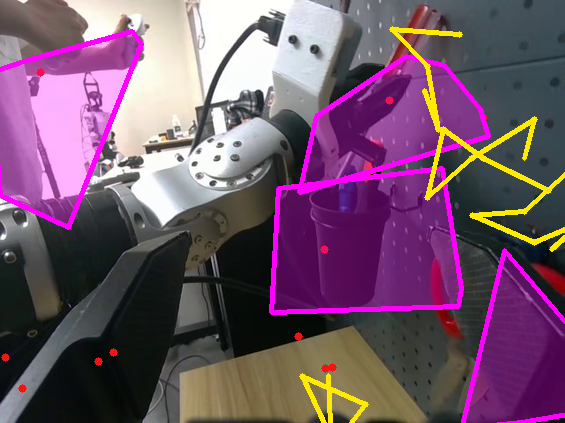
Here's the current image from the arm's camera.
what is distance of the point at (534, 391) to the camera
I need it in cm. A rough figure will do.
Approximately 6 cm.

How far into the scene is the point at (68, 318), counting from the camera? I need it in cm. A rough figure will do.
Approximately 7 cm.

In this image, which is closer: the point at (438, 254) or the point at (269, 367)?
The point at (438, 254).

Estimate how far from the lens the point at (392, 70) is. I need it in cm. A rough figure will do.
Approximately 28 cm.

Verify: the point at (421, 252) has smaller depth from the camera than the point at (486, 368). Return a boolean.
False

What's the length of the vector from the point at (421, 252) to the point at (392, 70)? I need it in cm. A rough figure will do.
Approximately 18 cm.

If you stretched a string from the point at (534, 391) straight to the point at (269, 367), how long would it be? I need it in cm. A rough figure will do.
Approximately 49 cm.

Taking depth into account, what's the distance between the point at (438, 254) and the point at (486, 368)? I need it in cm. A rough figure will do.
Approximately 3 cm.

